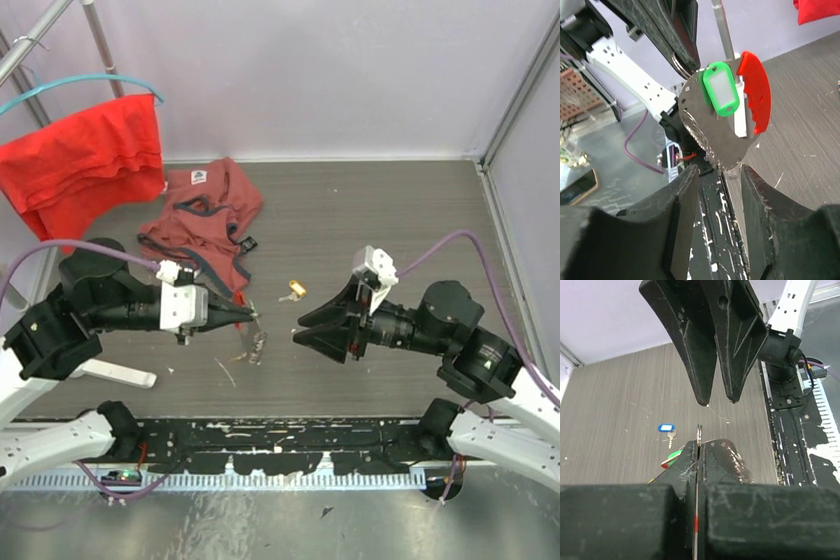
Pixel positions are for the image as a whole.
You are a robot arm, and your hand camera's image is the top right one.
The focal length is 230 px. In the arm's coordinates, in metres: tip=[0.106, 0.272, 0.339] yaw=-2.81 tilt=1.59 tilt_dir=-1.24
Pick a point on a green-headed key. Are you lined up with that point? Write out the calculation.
Green-headed key: pixel (721, 89)
Where the gripper would land if it went straight down: (774, 274)
Error right in the image ≈ 0.009 m (measured in the arm's xy plane; from this camera angle, the point appears left of the landing spot)
Error up in the image ≈ 0.051 m
Image right, in the arm's axes = (cos(yaw), sin(yaw)) = (cos(-2.81), sin(-2.81)) = (-0.946, -0.326)
Image up, in the arm's axes = (-sin(yaw), cos(yaw)) = (0.326, -0.946)
Move = error right * image right + error up * image up = 0.009 * (-0.946, -0.326) + 0.051 * (0.326, -0.946) = (0.008, -0.051) m
Goal = tip + move = (0.106, 0.272) + (0.008, -0.051) = (0.114, 0.221) m
Distance to move = sqrt(0.008^2 + (-0.051)^2) = 0.052 m
Lined up (within 0.02 m)? 0.052 >= 0.02, so no
